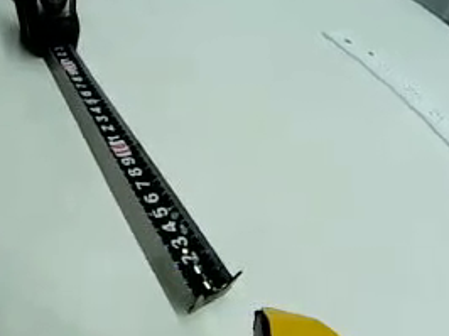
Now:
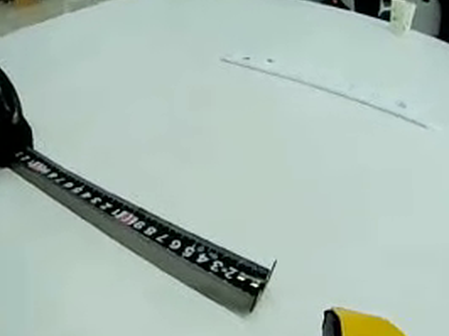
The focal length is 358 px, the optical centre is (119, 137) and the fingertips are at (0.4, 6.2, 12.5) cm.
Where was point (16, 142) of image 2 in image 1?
[58, 36]
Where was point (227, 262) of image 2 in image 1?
[192, 244]
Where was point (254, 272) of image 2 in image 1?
[214, 271]
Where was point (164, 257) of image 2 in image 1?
[132, 206]
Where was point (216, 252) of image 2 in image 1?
[188, 227]
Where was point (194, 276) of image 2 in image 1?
[151, 241]
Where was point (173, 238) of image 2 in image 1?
[152, 190]
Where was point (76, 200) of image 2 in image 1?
[85, 111]
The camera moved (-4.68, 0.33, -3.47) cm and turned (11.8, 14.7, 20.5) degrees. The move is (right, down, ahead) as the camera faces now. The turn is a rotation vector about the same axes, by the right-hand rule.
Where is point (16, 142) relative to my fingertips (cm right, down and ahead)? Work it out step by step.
Same point in image 1: (58, 36)
Lens distortion: small
With the camera's turn undone = (58, 36) rotated by (-11.8, -14.7, -20.5) degrees = (-59, 152)
Parallax in x = -59 − 16 = -75 px
Pixels from centre = -59 − 119 = -178 px
Depth = (focal length × move right − pixels from centre × move ahead) / parallax = (358 × (-4.68) − (-178) × (-3.47)) / (-75) = (-1675.44 − 617.66) / (-75) = -2293.1 / (-75) = 30.6 cm
Right of the camera ≈ -9.1 cm
Down from the camera ≈ 0.5 cm
Offset = (right, down, depth) − fingertips = (-9.1, 0.5, 30.6) − (0.4, 6.2, 12.5) = (-9.5, -5.7, 18.1) cm
Between the fingers? no
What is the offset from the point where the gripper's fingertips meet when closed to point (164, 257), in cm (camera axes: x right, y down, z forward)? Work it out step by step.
Same point in image 1: (132, 206)
Lens distortion: small
With the camera's turn undone = (132, 206) rotated by (-11.8, -14.7, -20.5) degrees = (78, 294)
Parallax in x = 78 − 164 = -86 px
Pixels from centre = 78 − 119 = -41 px
Depth = (focal length × move right − pixels from centre × move ahead) / parallax = (358 × (-4.68) − (-41) × (-3.47)) / (-86) = (-1675.44 − 142.27) / (-86) = -1817.71 / (-86) = 21.1 cm
Right of the camera ≈ 2.8 cm
Down from the camera ≈ 7.5 cm
Offset = (right, down, depth) − fingertips = (2.8, 7.5, 21.1) − (0.4, 6.2, 12.5) = (2.4, 1.3, 8.6) cm
Between the fingers? no
